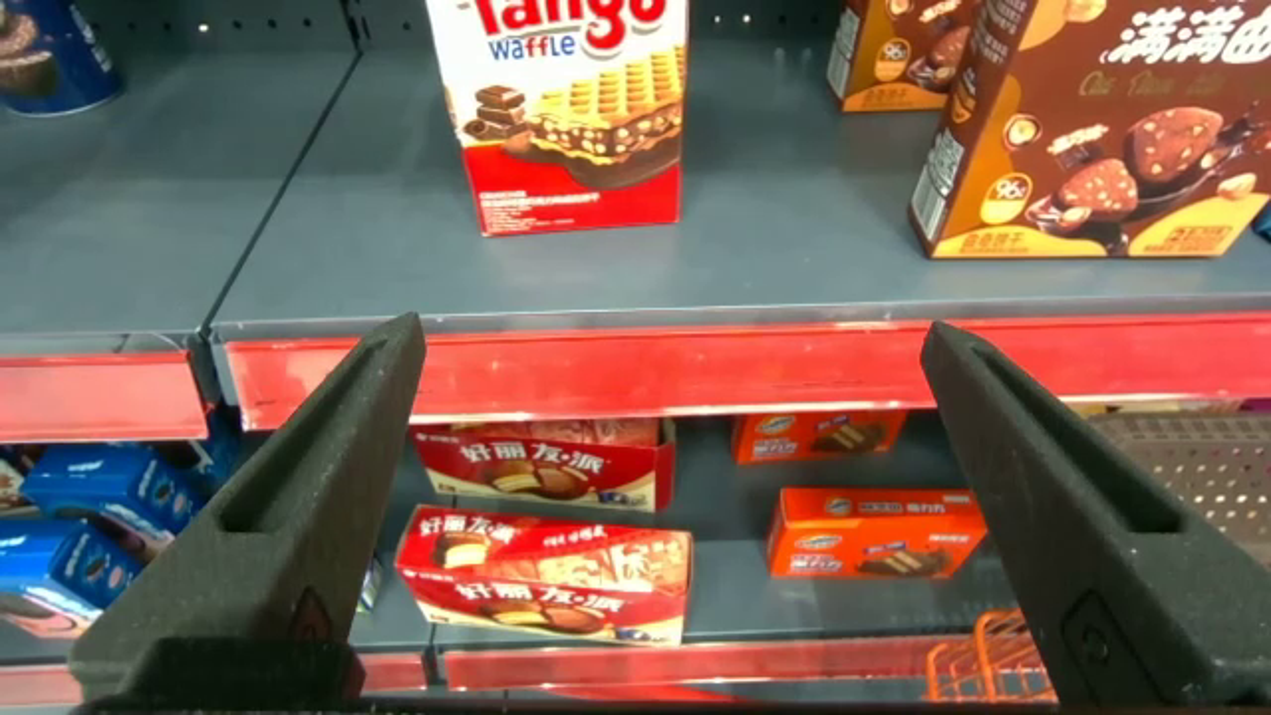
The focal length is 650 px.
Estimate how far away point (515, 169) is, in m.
0.285
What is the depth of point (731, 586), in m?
0.608
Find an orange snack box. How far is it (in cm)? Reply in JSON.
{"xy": [848, 533], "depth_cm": 55.8}
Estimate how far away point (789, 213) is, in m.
0.322
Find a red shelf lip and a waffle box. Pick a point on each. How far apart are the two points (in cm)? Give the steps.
Red shelf lip: pixel (82, 398), depth ~ 27.1 cm
Waffle box: pixel (545, 576), depth ~ 50.1 cm
Difference in the image plane ~ 22.6 cm
Depth difference = 50.1 - 27.1 = 23.0 cm
Straight-line distance = sqrt(difference in the image plane**2 + depth difference**2) = sqrt(22.6**2 + 23.0**2) = 32.2 cm
